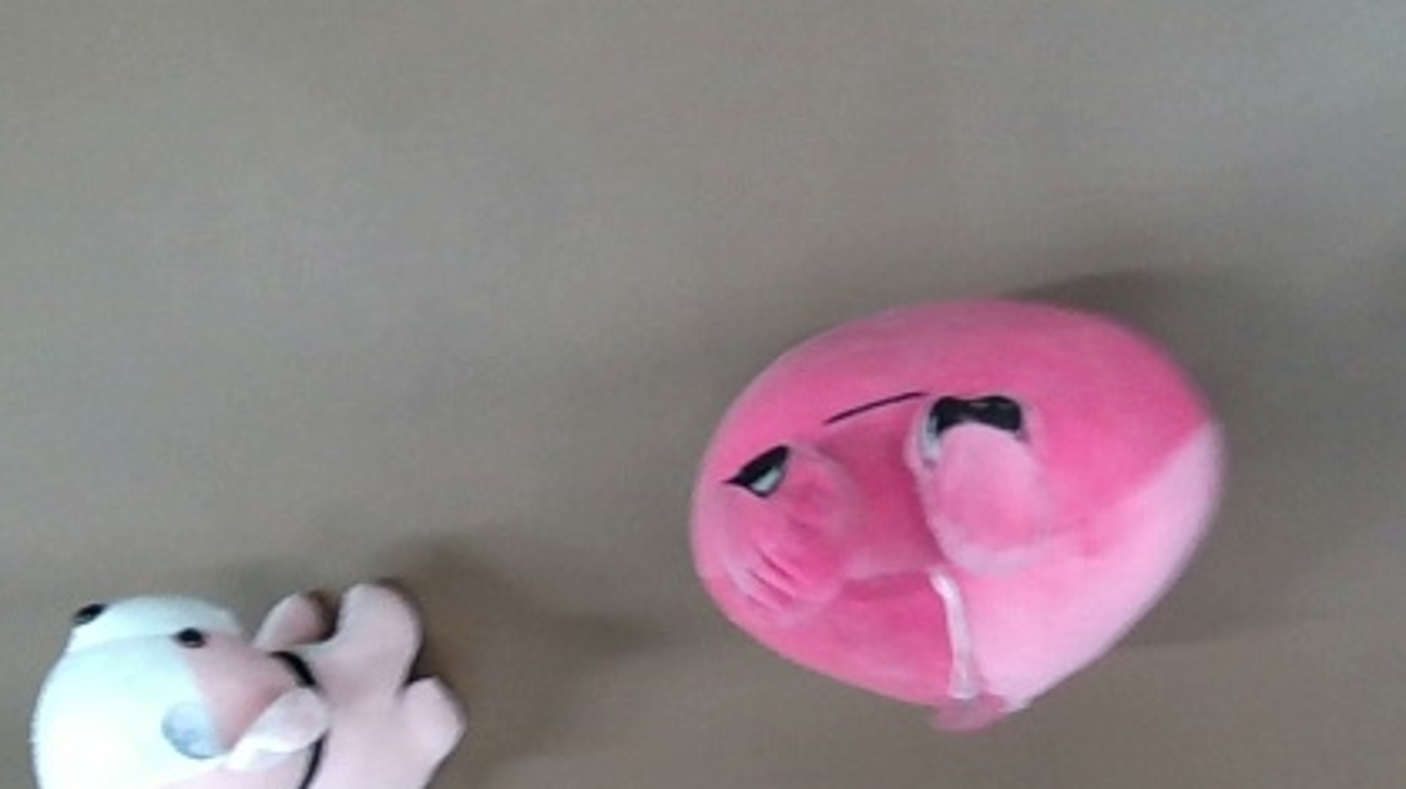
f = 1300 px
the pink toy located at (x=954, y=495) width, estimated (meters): 0.16
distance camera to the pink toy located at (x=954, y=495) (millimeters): 356
